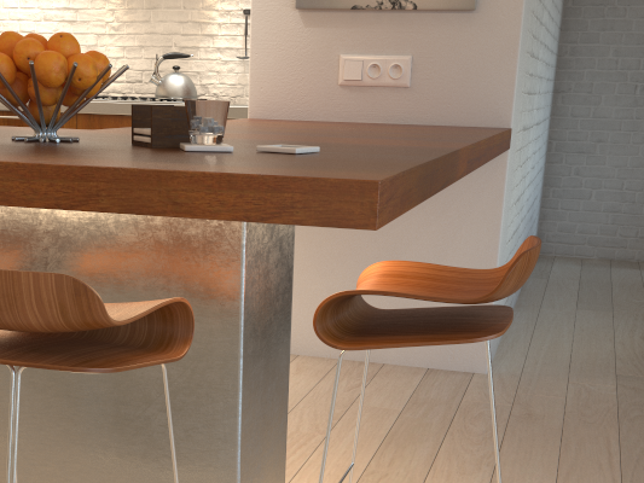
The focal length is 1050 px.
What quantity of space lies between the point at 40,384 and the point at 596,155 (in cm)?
554

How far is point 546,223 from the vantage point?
23.9 ft

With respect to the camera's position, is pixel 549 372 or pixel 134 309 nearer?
pixel 134 309

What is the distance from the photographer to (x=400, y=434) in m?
3.32

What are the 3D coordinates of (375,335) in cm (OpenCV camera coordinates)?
(10, 18, 209)

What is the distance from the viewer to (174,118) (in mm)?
2204

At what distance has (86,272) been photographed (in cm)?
216

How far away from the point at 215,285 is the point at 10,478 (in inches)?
23.2

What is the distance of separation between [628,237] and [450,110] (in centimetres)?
352

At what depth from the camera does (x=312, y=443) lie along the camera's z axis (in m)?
3.19

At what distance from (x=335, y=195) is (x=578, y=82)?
584 centimetres

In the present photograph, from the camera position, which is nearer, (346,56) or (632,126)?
(346,56)

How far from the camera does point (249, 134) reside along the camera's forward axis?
9.50ft

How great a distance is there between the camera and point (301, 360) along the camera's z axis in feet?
13.8

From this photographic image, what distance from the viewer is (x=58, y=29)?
7308 mm

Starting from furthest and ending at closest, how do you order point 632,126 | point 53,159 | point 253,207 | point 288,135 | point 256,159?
point 632,126, point 288,135, point 256,159, point 53,159, point 253,207

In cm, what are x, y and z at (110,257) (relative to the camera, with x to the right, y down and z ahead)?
(-43, 3, 215)

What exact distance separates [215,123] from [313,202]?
57 cm

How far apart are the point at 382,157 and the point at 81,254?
64 cm

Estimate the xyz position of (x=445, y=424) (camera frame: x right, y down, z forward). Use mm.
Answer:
(406, 598, 3448)

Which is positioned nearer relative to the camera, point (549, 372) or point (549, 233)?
point (549, 372)

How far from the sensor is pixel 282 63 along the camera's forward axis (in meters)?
4.16

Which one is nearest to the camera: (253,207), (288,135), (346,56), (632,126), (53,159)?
(253,207)
